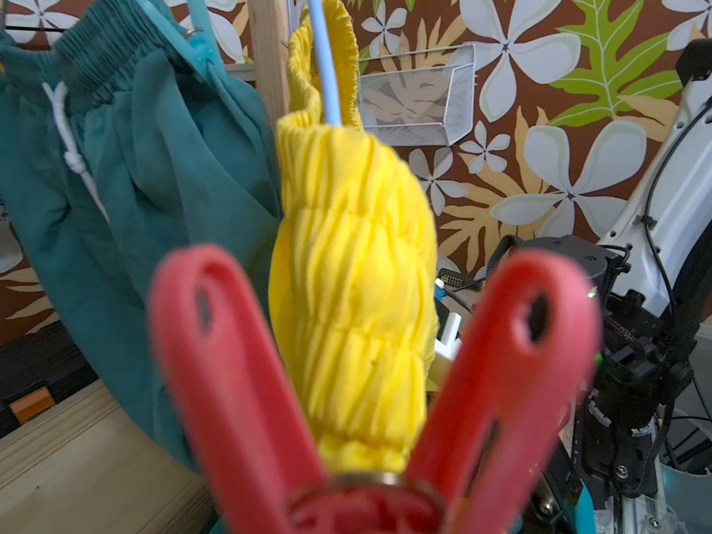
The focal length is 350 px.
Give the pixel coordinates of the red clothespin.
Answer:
[267, 410]

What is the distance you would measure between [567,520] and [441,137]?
55.4 cm

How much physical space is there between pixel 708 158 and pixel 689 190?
0.079 feet

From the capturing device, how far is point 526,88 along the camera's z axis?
2.060ft

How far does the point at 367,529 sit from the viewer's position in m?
0.07

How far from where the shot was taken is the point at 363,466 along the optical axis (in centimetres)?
8.3

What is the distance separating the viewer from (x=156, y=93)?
197 mm

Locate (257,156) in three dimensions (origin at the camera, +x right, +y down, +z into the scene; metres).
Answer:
(-0.057, -0.060, 0.208)

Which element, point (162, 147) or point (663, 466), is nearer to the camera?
point (162, 147)

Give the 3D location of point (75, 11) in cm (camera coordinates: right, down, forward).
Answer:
(-40.2, -34.4, 51.2)

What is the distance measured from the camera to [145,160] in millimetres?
209

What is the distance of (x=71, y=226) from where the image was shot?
34.5 centimetres

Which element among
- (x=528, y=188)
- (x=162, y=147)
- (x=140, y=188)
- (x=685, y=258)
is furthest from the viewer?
(x=528, y=188)

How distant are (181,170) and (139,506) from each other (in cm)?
37.3

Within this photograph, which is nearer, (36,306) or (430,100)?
(36,306)

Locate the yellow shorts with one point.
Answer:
[351,284]

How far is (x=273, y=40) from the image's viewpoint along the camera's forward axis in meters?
0.40

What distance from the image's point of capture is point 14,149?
0.32 m
